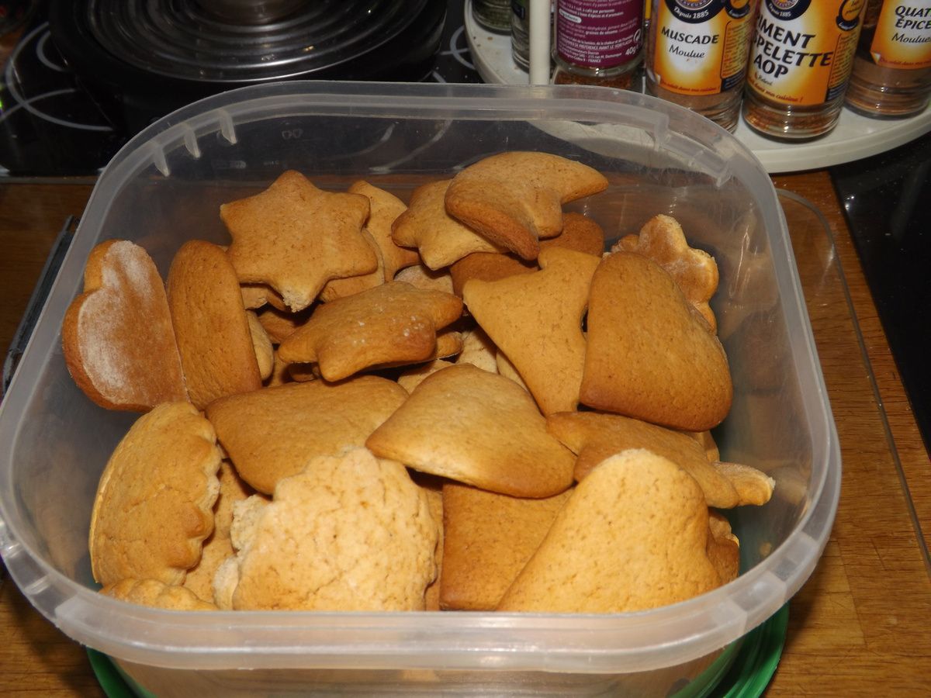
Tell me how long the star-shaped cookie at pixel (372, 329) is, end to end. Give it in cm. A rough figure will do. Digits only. 6
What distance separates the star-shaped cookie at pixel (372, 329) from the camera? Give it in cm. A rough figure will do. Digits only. 44
